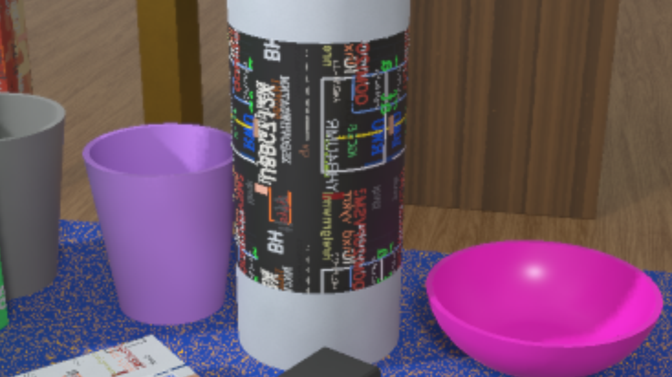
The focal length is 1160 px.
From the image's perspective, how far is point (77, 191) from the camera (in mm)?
2508

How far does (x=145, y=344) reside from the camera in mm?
496

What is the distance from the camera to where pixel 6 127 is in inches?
23.95

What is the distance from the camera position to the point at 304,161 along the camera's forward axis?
0.477 metres

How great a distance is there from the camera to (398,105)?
48.8 centimetres

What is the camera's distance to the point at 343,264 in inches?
19.50

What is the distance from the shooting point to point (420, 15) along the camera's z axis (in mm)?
2295

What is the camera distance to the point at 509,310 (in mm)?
557
